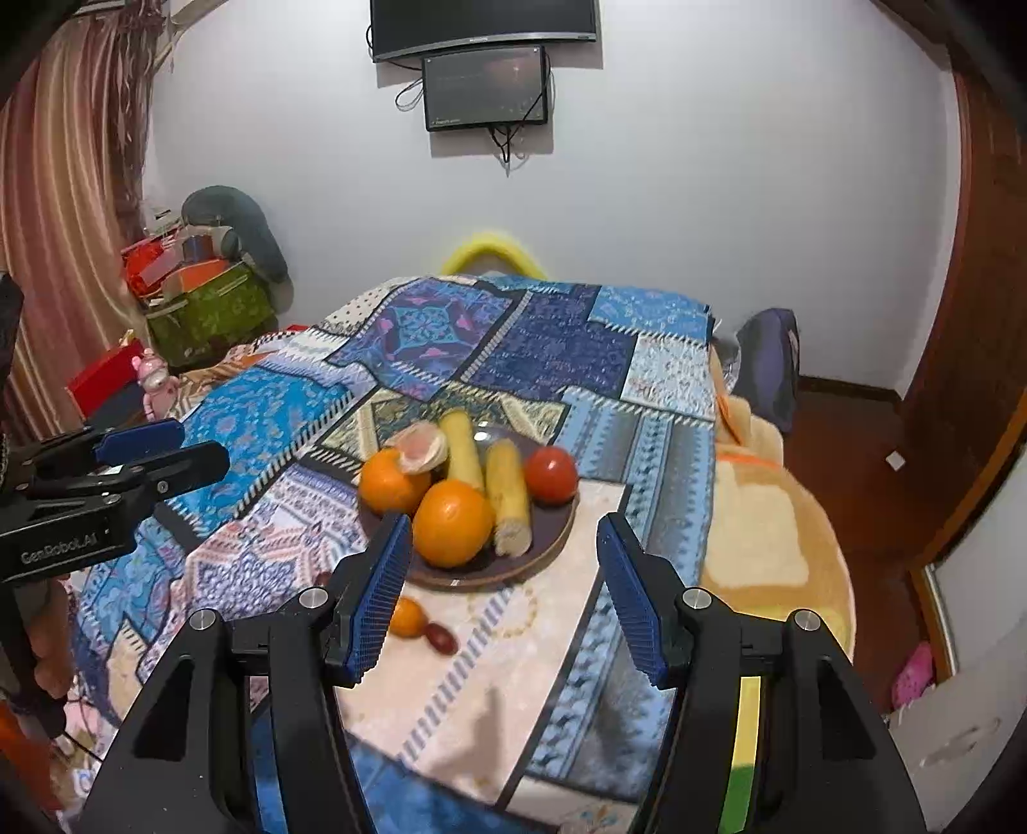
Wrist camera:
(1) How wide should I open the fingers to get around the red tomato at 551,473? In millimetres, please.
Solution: Width-wise, the red tomato at 551,473 comes in at 45 mm.
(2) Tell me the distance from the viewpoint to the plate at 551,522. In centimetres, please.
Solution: The plate at 551,522 appears at a camera distance of 32.6 cm.
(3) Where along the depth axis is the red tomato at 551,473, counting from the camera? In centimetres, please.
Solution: The z-distance from the camera to the red tomato at 551,473 is 32.8 cm.
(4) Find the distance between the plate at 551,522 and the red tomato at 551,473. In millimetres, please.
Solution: Straight-line distance, the plate at 551,522 to the red tomato at 551,473: 41 mm.
